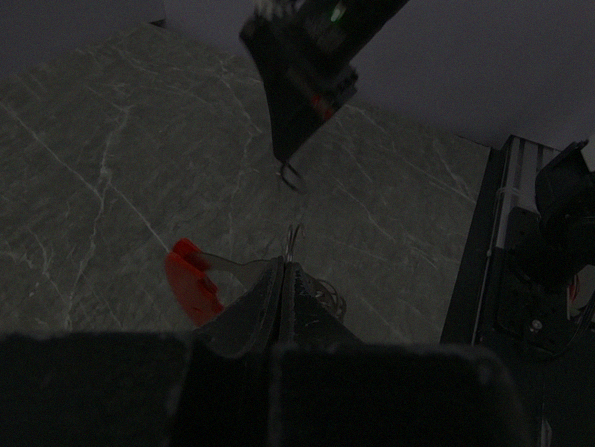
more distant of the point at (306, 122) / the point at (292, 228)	The point at (292, 228).
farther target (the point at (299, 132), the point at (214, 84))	The point at (214, 84).
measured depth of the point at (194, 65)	26.7 inches.
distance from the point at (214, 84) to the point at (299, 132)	14.1 inches.
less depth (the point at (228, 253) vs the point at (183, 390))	The point at (183, 390).
